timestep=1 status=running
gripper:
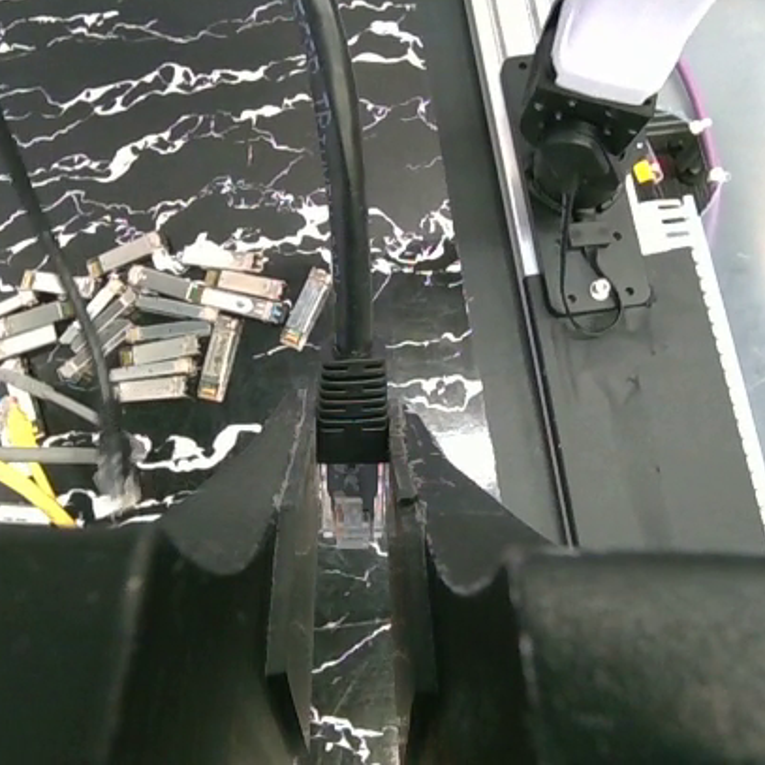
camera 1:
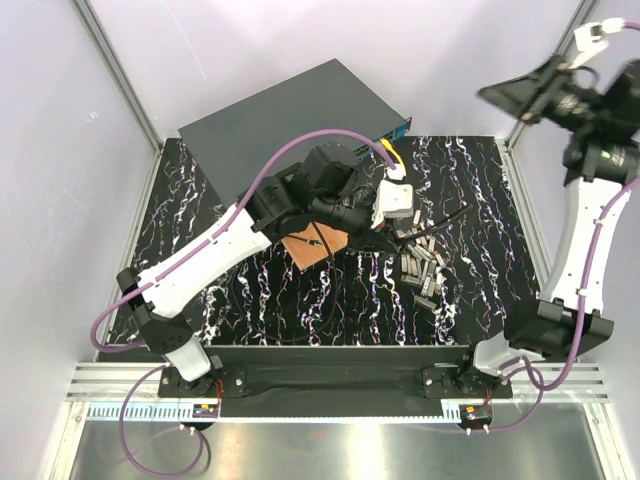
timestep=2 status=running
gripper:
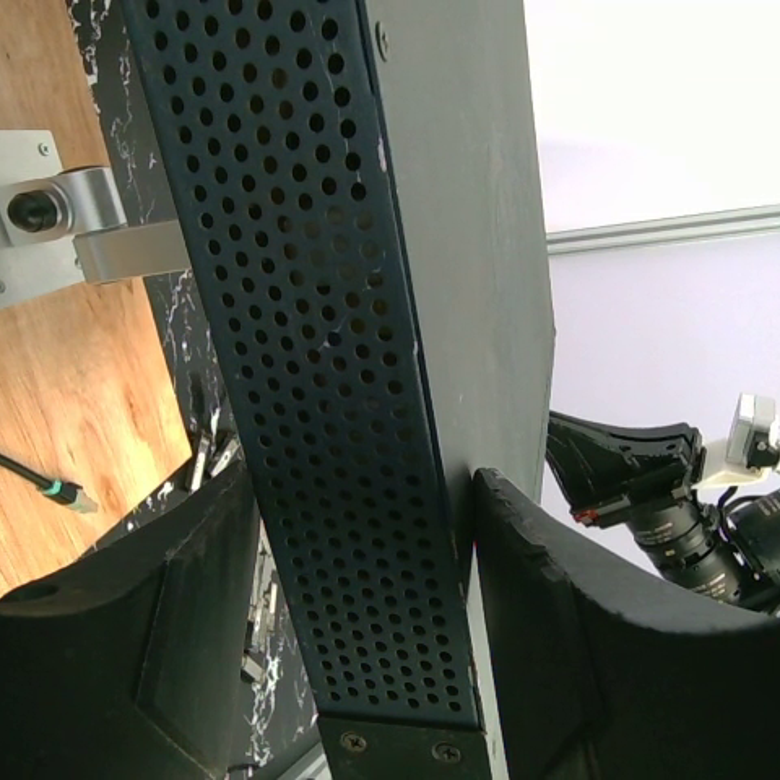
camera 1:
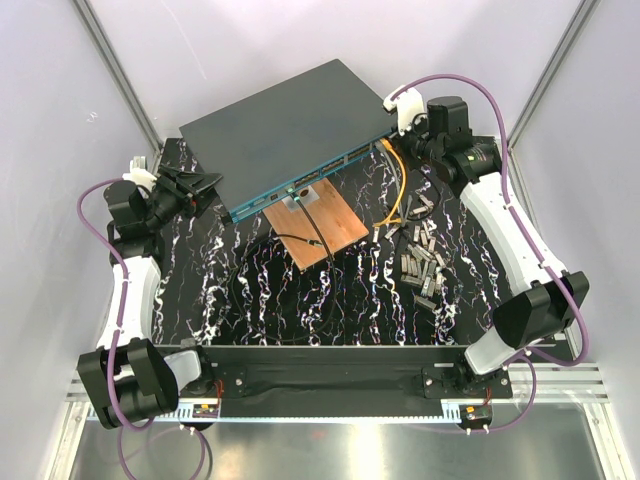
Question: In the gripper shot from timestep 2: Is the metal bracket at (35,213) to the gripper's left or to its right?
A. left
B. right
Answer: A. left

